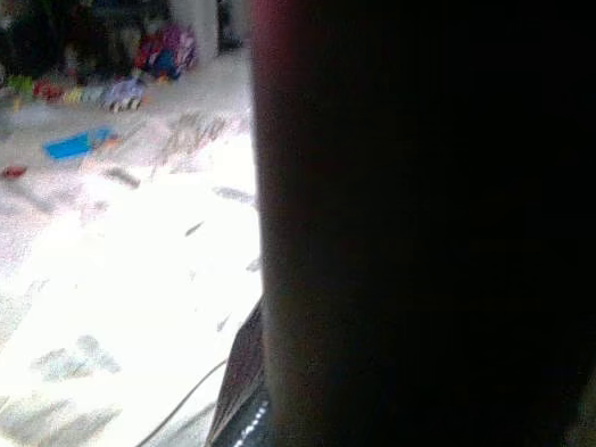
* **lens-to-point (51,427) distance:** 93 cm
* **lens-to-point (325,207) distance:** 6 cm
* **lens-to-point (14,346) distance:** 110 cm
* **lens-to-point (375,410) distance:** 6 cm
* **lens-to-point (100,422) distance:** 93 cm
